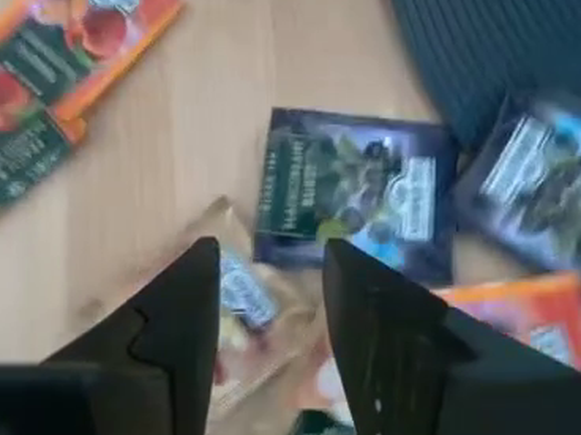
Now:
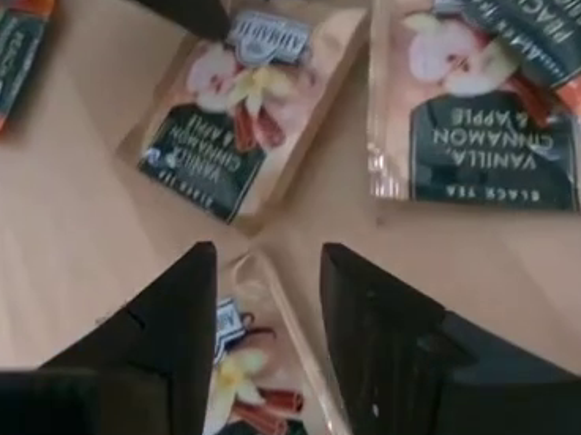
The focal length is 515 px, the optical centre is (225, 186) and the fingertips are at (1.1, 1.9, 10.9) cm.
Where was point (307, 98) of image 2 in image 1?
[252, 360]
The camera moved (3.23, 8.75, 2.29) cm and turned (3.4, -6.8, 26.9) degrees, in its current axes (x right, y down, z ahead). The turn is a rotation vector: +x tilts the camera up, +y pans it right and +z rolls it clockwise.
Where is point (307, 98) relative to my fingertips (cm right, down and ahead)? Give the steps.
Match in image 1: (252, 360)
Lens distortion: small
With the camera's turn undone = (252, 360) rotated by (-3.4, 6.8, -26.9) degrees = (400, 351)
Parallax in y = 351 - 98 = 253 px
Pixels from centre = 351 - 186 = 165 px
Depth = (focal length × move down - pixels from centre × move ahead) / parallax = (515 × 8.75 - 165 × 2.29) / 253 = (4506.25 - 377.85) / 253 = 4128.4 / 253 = 16.3 cm
Right of the camera = (x - centre x) × depth / focal length = (307 - 225) × 16.3 / 515 = 2.6 cm
Down from the camera = (y - centre y) × depth / focal length = (98 - 186) × 16.3 / 515 = -2.8 cm
Offset = (right, down, depth) - fingertips = (2.6, -2.8, 16.3) - (1.1, 1.9, 10.9) = (1.5, -4.7, 5.4) cm
Between the fingers? no
